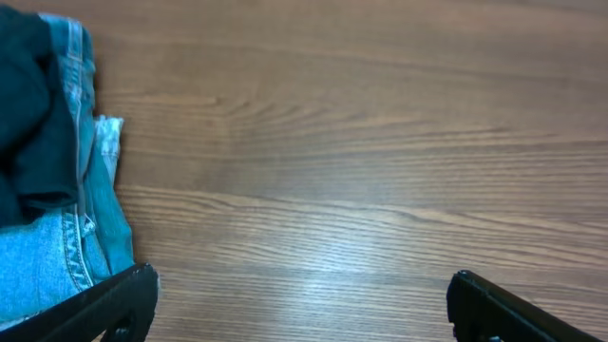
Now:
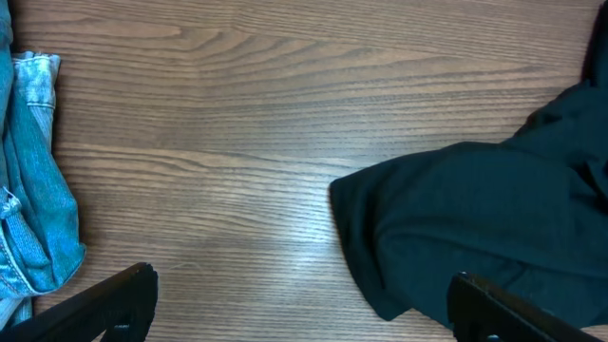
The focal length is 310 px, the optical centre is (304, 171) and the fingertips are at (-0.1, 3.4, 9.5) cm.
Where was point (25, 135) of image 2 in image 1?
[98, 177]
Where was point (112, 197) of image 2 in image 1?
[155, 229]
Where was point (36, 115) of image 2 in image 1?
[106, 162]
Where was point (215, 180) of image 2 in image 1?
[239, 216]
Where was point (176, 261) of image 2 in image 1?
[204, 284]
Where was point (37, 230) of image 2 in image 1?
[104, 249]
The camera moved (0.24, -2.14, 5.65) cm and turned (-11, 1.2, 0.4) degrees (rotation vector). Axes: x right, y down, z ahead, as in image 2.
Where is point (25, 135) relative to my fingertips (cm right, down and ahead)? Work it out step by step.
In image 1: (98, 177)
Lens distortion: small
With the camera's turn undone = (98, 177) rotated by (11, -1.2, -0.4) degrees = (85, 118)
Shift in x = 85 - 25 = 60 px
Pixels from centre = 85 - 304 = -219 px
Depth = (focal length * move right - pixels from centre * move ahead) / shift = (310 * 0.24 - (-219) * 5.65) / 60 = (74.4 - (-1237.35)) / 60 = 1311.75 / 60 = 21.9 cm
Right of the camera: about -20.1 cm
Down from the camera: about -2.6 cm
Offset = (right, down, depth) - fingertips = (-20.1, -2.6, 21.9) - (-0.1, 3.4, 9.5) = (-20.0, -6.0, 12.4) cm
Between the fingers? no
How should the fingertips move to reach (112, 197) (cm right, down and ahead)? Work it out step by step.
In image 1: (155, 229)
Lens distortion: small
With the camera's turn undone = (155, 229) rotated by (11, -1.2, -0.4) degrees = (150, 170)
Shift in x = 150 - 112 = 38 px
Pixels from centre = 150 - 304 = -154 px
Depth = (focal length * move right - pixels from centre * move ahead) / shift = (310 * 0.24 - (-154) * 5.65) / 38 = (74.4 - (-870.1)) / 38 = 944.5 / 38 = 24.9 cm
Right of the camera: about -15.7 cm
Down from the camera: about 2.1 cm
Offset = (right, down, depth) - fingertips = (-15.7, 2.1, 24.9) - (-0.1, 3.4, 9.5) = (-15.6, -1.3, 15.4) cm
Between the fingers? no
